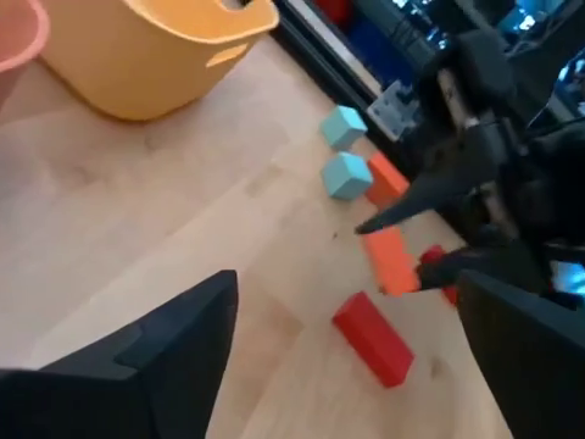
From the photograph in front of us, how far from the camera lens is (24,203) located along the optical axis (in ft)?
0.60

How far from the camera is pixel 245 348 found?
21.4cm

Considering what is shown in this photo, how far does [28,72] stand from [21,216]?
95 millimetres

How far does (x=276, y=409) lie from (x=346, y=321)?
78mm

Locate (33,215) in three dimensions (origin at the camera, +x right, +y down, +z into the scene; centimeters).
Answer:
(-11.8, -0.2, 18.4)

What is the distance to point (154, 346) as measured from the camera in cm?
6.6

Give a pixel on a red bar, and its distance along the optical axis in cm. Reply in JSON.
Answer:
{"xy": [374, 338], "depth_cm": 26.1}

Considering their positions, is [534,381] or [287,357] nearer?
[534,381]

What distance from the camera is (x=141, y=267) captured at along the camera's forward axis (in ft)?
0.67

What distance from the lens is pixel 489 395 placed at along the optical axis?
33.5cm

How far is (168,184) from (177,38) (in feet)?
0.28

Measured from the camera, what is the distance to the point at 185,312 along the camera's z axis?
0.260ft

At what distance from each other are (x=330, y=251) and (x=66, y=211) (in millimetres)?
181

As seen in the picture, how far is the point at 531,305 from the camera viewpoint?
0.253 ft

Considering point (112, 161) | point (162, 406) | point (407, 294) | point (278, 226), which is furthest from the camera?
point (407, 294)

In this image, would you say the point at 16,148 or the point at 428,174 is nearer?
the point at 16,148

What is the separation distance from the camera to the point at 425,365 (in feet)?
0.99

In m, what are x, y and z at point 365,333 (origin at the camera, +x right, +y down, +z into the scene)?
(0.048, 0.075, 0.258)
